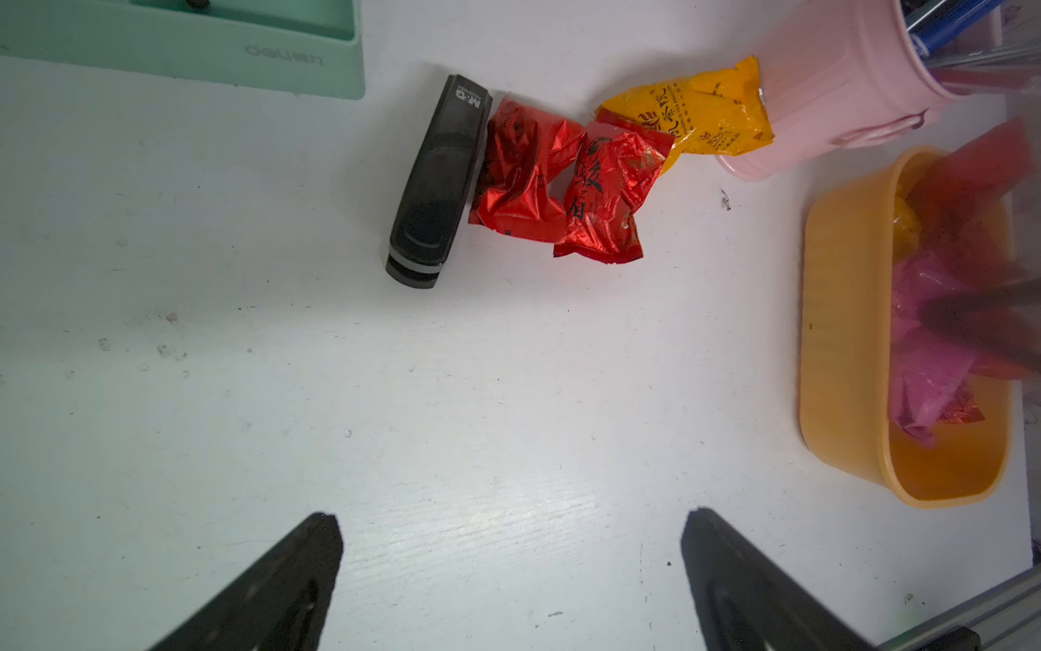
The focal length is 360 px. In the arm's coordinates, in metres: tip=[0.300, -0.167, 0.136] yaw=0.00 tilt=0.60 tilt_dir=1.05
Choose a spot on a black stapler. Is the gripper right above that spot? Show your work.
Black stapler: pixel (437, 185)
Where the gripper would land: (445, 421)
Error right in the image ≈ -0.010 m
Error up in the image ≈ 0.116 m
Image right, in the arm's axes = (cos(yaw), sin(yaw)) = (cos(0.00), sin(0.00)) = (1.000, 0.000)
Image up, in the arm's axes = (-sin(yaw), cos(yaw)) = (0.000, 1.000)
Move = error right × image right + error up × image up = -0.010 × (1.000, 0.000) + 0.116 × (0.000, 1.000) = (-0.010, 0.116) m
Target = tip + move = (0.300, -0.167) + (-0.010, 0.116) = (0.290, -0.051) m
Length of the move = √((-0.010)² + 0.116²) = 0.116 m
Lined up (within 0.02 m)? 0.116 ≥ 0.02, so no
